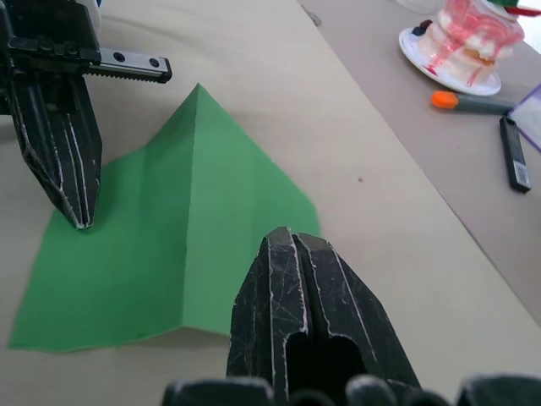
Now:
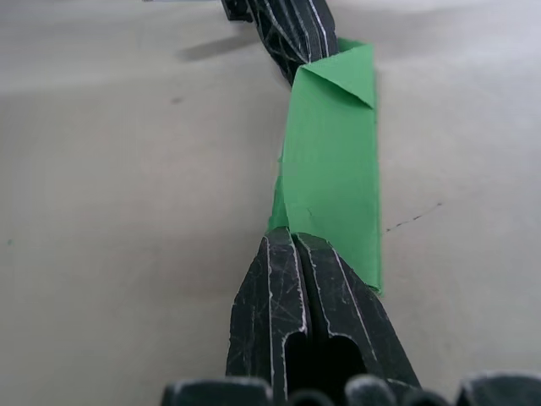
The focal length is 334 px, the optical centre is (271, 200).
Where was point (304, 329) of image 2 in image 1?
on the gripper
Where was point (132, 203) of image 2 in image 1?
out of view
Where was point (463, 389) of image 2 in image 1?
on the gripper
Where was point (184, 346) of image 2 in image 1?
out of view
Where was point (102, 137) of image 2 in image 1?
out of view
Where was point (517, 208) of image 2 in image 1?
hidden
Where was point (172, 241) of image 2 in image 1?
out of view
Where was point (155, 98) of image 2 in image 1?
out of view
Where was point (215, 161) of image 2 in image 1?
out of view
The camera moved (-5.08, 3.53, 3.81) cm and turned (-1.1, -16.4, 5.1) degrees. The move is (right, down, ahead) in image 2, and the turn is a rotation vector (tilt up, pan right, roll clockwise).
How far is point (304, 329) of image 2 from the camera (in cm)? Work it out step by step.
In image 1: it moves with the camera, so can't triangulate
Depth by eye: about 5.9 cm
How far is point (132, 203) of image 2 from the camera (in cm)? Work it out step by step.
In image 1: out of view, so can't triangulate
Depth by eye: about 11.5 cm
